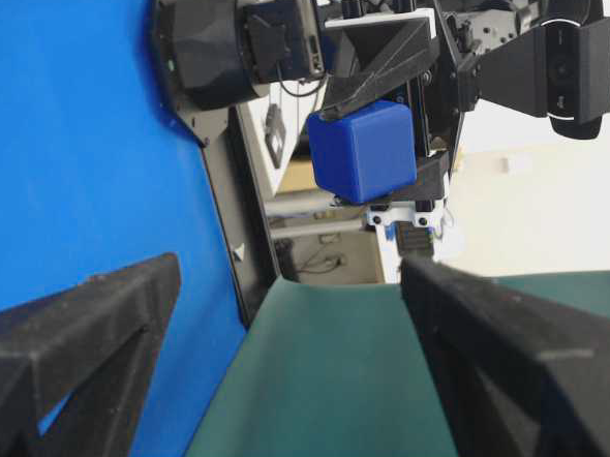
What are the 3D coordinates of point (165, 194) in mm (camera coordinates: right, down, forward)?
(-146, -35, 704)

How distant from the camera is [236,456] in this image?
694 mm

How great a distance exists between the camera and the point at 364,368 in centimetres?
81.0

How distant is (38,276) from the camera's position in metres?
0.502

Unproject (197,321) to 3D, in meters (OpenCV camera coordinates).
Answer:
(-0.120, 0.104, 0.752)

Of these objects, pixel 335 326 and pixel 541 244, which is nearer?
pixel 335 326

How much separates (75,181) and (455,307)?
1.607 ft

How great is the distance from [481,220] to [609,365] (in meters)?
3.416

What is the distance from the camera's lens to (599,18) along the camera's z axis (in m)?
0.385

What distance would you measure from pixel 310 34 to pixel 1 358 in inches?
27.52

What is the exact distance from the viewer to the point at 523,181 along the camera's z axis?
10.867ft

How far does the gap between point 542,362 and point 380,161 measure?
0.768ft

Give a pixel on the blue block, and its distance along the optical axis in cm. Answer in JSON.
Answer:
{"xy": [363, 151], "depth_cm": 30.9}

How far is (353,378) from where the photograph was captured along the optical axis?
2.607 ft

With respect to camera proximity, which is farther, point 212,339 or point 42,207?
point 212,339

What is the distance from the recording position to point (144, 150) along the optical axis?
0.668 metres

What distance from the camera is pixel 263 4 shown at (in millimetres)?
735

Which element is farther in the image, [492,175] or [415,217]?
[492,175]
